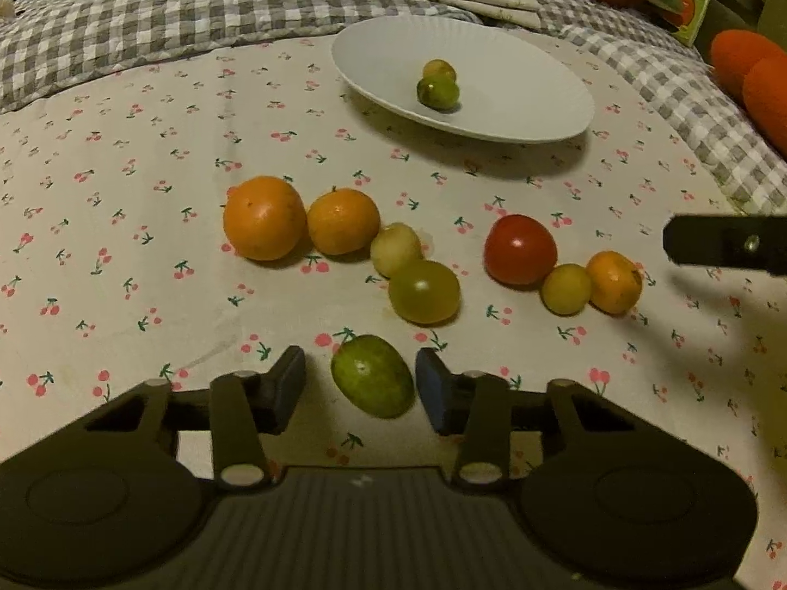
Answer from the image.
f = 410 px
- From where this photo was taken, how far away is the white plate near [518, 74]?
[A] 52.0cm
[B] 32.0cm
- B
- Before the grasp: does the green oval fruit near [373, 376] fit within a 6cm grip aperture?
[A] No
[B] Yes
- B
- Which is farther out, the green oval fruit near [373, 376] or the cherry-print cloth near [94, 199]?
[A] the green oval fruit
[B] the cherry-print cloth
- B
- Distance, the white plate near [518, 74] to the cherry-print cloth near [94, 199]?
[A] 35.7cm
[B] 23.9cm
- A
